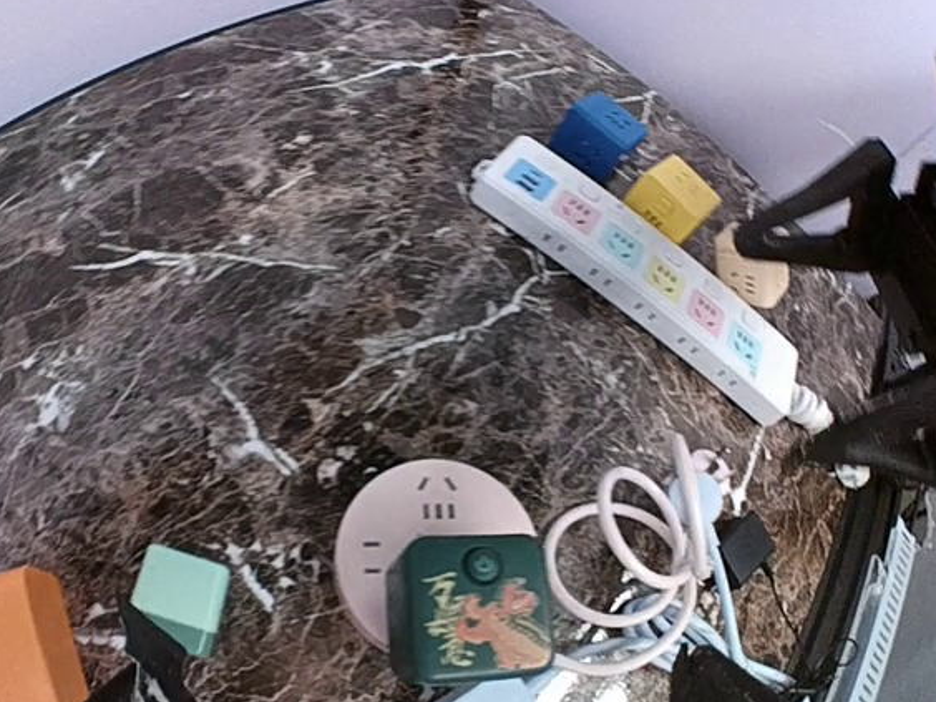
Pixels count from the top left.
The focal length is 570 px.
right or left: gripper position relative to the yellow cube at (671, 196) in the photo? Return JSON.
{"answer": "left"}
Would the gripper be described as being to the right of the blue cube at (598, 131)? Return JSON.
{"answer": false}
